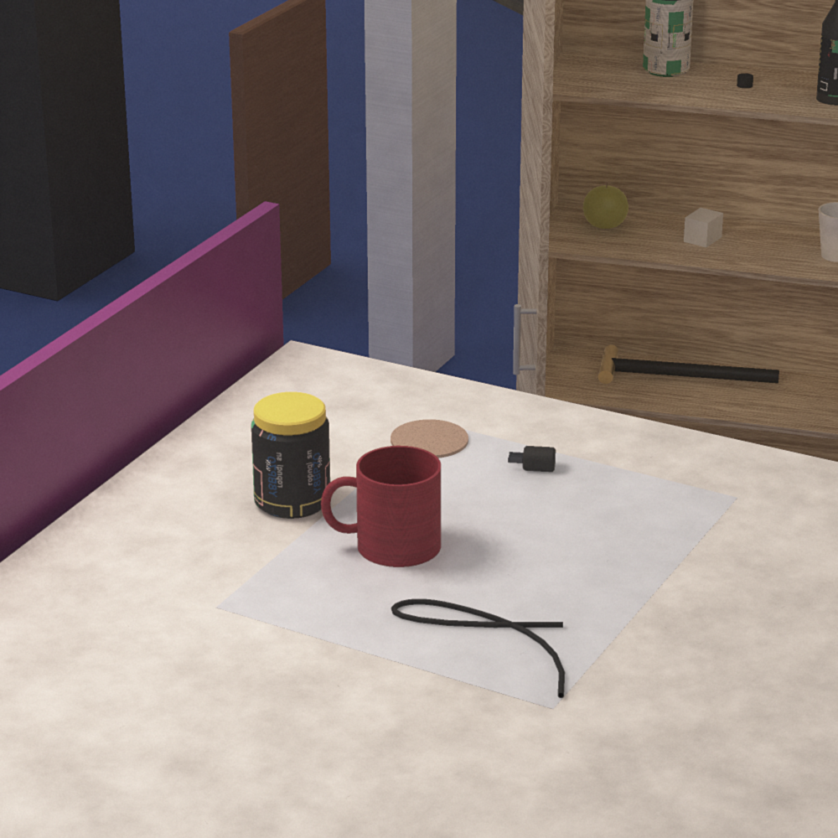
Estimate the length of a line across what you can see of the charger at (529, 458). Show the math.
Actual size ≈ 5.2 cm
Opposite edges: (508, 458), (555, 458)
Size in pixels = 555 − 508 = 47 px
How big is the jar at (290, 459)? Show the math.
Actual size ≈ 13.5 cm
Opposite edges: (288, 391), (292, 518)
Size in pixels = √((292 − 288)² + (518 − 391)²) = 127 px
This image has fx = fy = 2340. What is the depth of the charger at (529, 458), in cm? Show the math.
Distance from the camera = focal length × actual size ÷ size in pixels = 2340 × 5.2 ÷ 47 = 258.9 cm
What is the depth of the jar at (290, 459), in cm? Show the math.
Distance from the camera = focal length × actual size ÷ size in pixels = 2340 × 13.5 ÷ 127 = 248.7 cm
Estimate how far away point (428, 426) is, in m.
2.672
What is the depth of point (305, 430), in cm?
244.5
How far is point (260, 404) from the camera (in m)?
2.476
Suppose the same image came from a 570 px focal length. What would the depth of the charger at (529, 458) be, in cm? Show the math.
Distance from the camera = focal length × actual size ÷ size in pixels = 570 × 5.2 ÷ 47 = 63.1 cm
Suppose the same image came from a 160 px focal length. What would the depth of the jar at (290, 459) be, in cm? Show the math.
Distance from the camera = focal length × actual size ÷ size in pixels = 160 × 13.5 ÷ 127 = 17.0 cm
